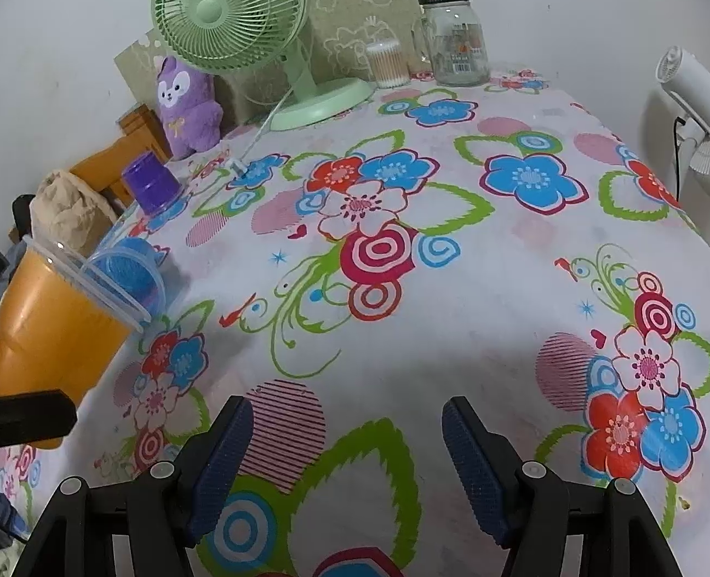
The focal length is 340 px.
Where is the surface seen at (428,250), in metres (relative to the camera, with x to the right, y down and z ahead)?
(0.043, -0.023, 0.193)

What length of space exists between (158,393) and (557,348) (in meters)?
0.228

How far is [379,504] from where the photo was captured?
111 millimetres

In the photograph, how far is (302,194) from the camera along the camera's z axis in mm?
286

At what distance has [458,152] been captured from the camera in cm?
26.1

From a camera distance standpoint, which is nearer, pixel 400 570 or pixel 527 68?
pixel 400 570

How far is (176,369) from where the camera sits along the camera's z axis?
191 millimetres

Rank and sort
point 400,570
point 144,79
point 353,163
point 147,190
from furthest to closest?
1. point 144,79
2. point 147,190
3. point 353,163
4. point 400,570

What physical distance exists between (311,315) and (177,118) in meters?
0.525

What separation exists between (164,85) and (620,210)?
0.682m

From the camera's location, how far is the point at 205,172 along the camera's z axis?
0.439 m

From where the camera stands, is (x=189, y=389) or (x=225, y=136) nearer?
(x=189, y=389)

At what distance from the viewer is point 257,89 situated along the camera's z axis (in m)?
0.543

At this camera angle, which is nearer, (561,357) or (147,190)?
(561,357)

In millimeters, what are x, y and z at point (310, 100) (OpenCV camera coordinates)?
(-64, -280, 442)

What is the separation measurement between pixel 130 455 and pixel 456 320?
8.13 inches

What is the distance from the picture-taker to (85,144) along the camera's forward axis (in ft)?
1.977

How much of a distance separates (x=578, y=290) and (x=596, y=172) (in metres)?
0.129

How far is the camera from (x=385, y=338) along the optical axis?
16.2 cm

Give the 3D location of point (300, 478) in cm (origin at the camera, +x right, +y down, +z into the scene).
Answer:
(-2.3, 8.1, 12.6)

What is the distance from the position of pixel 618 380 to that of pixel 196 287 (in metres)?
0.276

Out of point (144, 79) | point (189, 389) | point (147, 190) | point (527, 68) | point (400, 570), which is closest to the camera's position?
point (400, 570)

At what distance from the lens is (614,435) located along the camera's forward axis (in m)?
0.096
